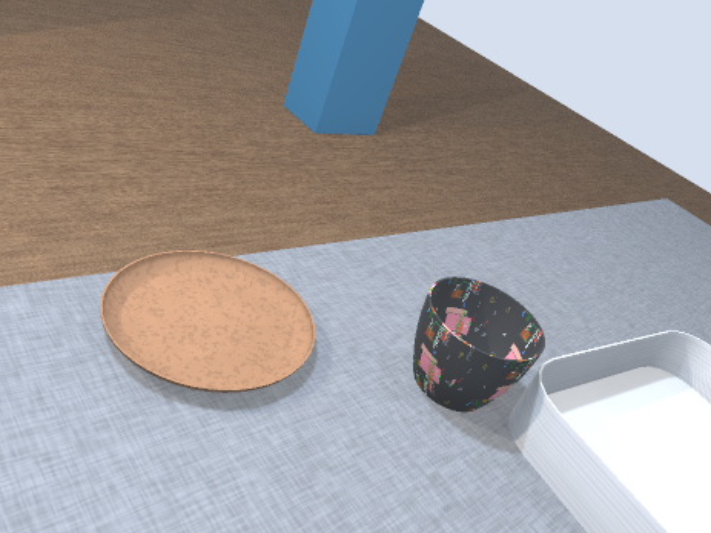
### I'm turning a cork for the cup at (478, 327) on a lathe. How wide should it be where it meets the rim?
9.2cm

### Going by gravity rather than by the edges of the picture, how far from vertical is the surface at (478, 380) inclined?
9 degrees

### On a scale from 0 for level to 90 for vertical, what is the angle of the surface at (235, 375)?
1 degree

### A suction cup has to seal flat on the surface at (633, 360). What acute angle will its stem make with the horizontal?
0 degrees

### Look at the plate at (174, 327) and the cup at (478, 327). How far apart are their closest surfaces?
7.6cm

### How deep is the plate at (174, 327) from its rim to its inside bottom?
1.1cm

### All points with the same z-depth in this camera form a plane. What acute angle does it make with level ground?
59 degrees

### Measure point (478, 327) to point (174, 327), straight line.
24.1cm

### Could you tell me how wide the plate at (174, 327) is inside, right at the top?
14.7cm

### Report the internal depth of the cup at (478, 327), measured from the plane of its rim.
6.5cm

